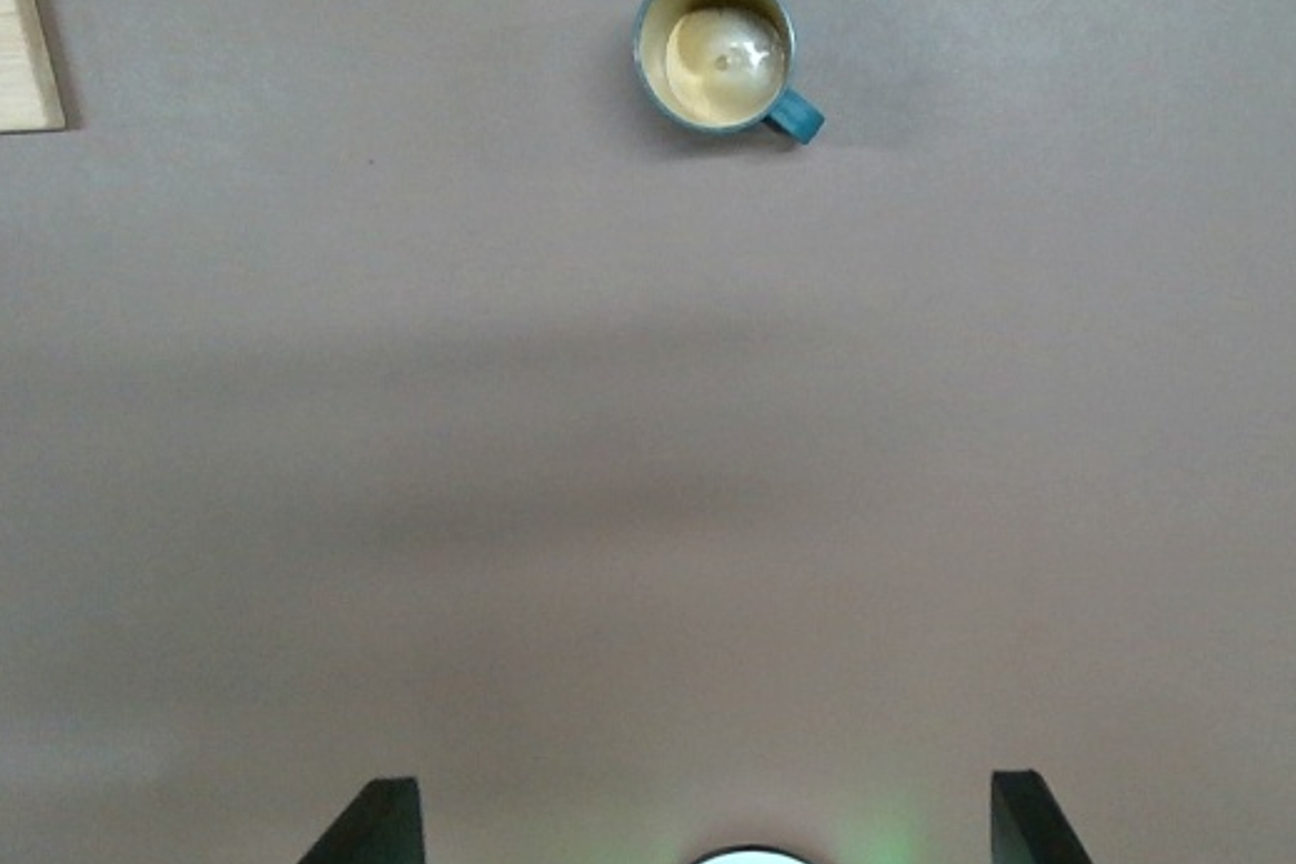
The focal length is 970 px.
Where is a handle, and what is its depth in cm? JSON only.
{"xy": [795, 113], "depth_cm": 55.5}
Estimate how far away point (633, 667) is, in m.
0.69
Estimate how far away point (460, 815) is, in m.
0.73
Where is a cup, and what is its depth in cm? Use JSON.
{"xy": [715, 43], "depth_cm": 57.1}
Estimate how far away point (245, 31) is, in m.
0.58
